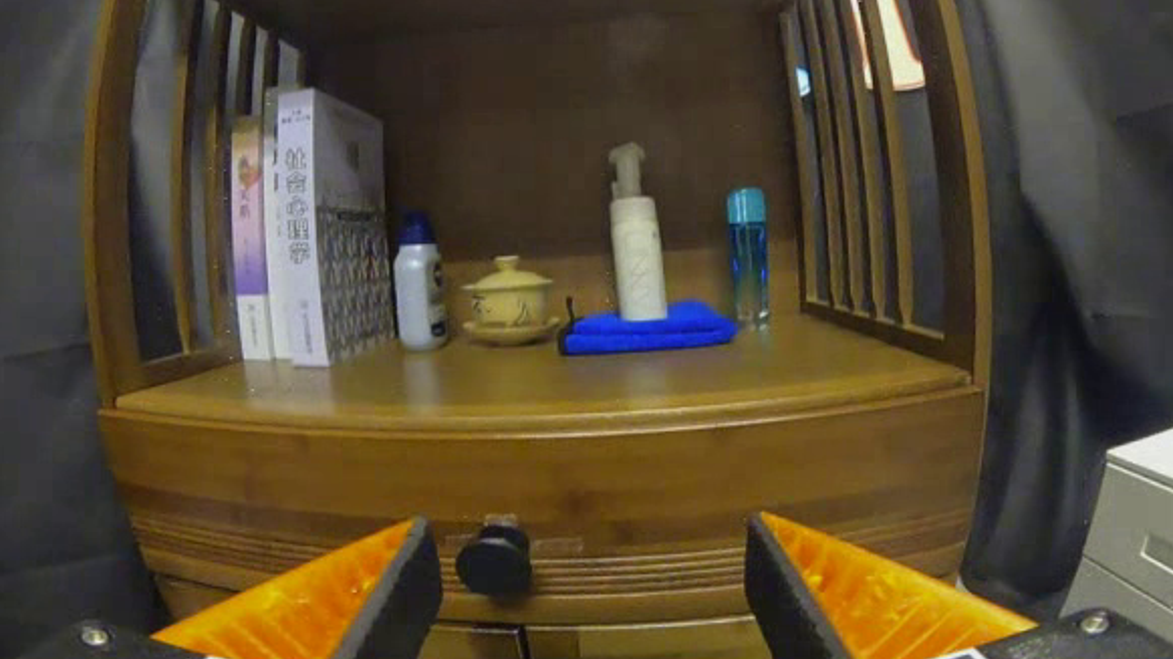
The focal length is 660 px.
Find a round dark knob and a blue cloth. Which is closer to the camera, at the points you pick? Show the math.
Round dark knob: at (492, 561), depth: about 29.8 cm
Blue cloth: at (690, 329), depth: about 51.0 cm
Comparison: 29.8 < 51.0
Closer to the camera: round dark knob
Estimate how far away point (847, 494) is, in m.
0.320
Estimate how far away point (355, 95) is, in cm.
68.1
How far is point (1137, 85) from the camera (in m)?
0.764
